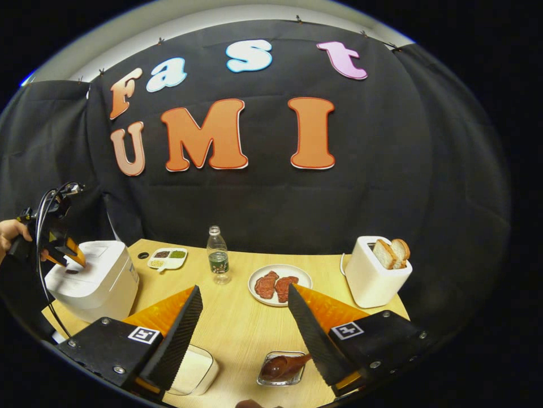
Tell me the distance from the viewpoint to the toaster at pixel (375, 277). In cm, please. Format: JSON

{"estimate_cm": 33.9}

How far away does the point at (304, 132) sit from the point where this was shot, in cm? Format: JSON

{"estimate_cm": 56.8}

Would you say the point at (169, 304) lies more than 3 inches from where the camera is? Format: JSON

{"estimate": true}

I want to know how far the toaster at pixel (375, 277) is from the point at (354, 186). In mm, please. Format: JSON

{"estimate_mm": 378}

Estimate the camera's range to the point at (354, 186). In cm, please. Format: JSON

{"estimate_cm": 61.1}

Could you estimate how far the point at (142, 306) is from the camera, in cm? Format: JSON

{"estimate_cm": 34.3}

